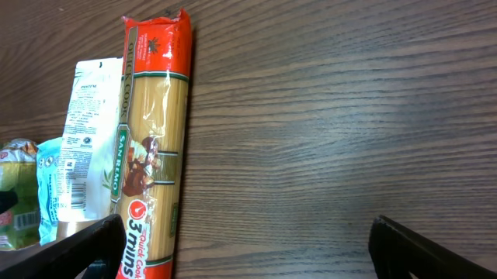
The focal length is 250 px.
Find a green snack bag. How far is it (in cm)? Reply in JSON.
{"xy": [19, 219], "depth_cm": 30.4}
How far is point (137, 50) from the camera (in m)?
0.256
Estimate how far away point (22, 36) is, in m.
0.389
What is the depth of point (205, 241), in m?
0.252
